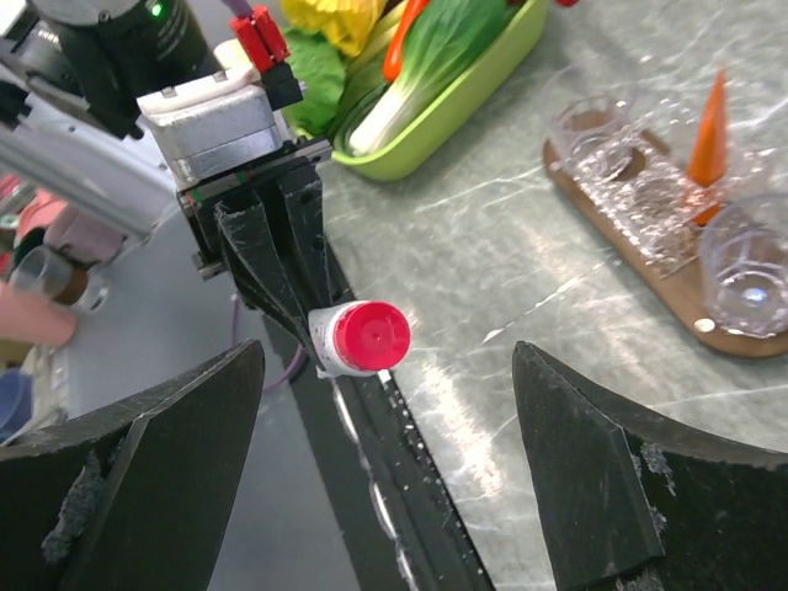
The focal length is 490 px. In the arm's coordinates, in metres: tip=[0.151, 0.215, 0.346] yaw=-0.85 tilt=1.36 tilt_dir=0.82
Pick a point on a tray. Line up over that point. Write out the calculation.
Tray: pixel (680, 289)
Spot straight below the gripper: (566, 471)
Gap right in the picture ~ 0.119 m
Gap up in the picture ~ 0.137 m
Picture right, in the arm's axes = (cos(yaw), sin(yaw)) = (cos(-0.85), sin(-0.85)) = (0.660, -0.751)
Picture up, in the arm's axes = (-sin(yaw), cos(yaw)) = (0.751, 0.660)
Move = gap right * picture right + gap up * picture up = 0.119 * (0.660, -0.751) + 0.137 * (0.751, 0.660) = (0.181, 0.001) m
Goal = tip + move = (0.151, 0.215) + (0.181, 0.001) = (0.332, 0.216) m
Length of the move = sqrt(0.181**2 + 0.001**2) = 0.181 m
Lined up already (within 0.02 m)? 0.181 >= 0.02, so no
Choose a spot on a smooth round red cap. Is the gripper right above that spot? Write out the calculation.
Smooth round red cap: pixel (373, 331)
Spot straight below the gripper: (566, 471)
Gap right in the picture ~ -0.019 m
Gap up in the picture ~ 0.019 m
Picture right, in the arm's axes = (cos(yaw), sin(yaw)) = (cos(-0.85), sin(-0.85)) = (0.660, -0.751)
Picture up, in the arm's axes = (-sin(yaw), cos(yaw)) = (0.751, 0.660)
Move = gap right * picture right + gap up * picture up = -0.019 * (0.660, -0.751) + 0.019 * (0.751, 0.660) = (0.002, 0.027) m
Goal = tip + move = (0.151, 0.215) + (0.002, 0.027) = (0.153, 0.242) m
Length of the move = sqrt(0.002**2 + 0.027**2) = 0.027 m
Lined up (within 0.02 m)? 0.027 >= 0.02, so no
